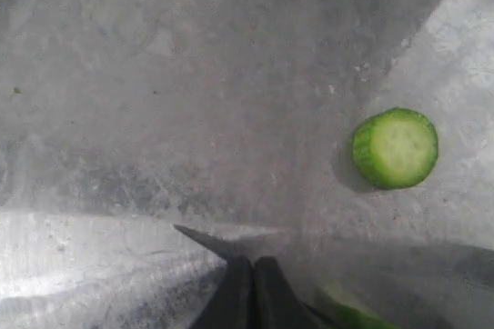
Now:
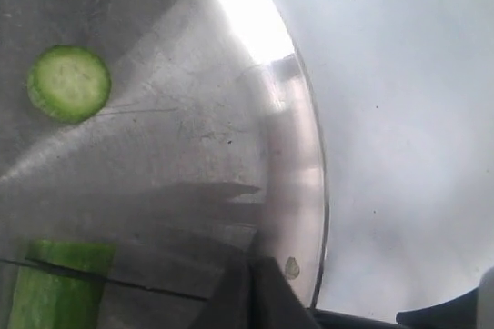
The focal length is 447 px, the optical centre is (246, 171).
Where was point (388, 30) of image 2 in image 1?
out of view
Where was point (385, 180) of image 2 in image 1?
out of view
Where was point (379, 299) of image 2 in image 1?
out of view
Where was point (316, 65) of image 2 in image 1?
out of view
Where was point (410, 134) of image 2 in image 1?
out of view
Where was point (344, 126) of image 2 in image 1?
out of view
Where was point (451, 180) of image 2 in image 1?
out of view
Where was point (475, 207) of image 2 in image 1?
out of view
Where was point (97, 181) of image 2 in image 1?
[393, 252]
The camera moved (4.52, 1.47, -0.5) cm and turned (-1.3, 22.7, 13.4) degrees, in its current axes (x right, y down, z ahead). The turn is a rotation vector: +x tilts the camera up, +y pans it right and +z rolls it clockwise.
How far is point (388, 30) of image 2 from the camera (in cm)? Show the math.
In image 1: out of view, so can't triangulate
Depth ~ 26.6 cm
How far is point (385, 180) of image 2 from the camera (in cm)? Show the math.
In image 1: out of view, so can't triangulate
Depth ~ 24.9 cm
